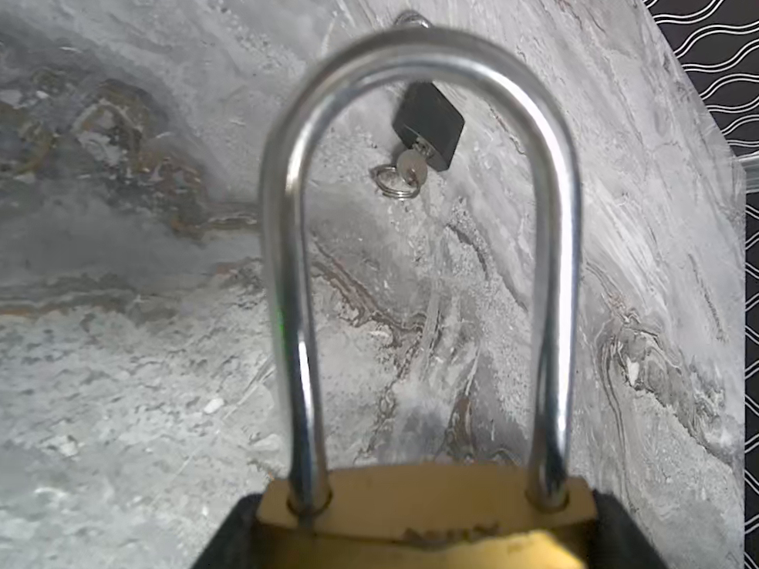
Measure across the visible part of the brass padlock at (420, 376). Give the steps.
Real span ≈ 4.6 cm
Edge pixels: (276, 376), (571, 376)
Apparent span = 571 - 276 = 295 px
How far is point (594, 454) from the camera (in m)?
0.342
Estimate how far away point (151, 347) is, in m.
0.158
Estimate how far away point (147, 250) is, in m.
0.159
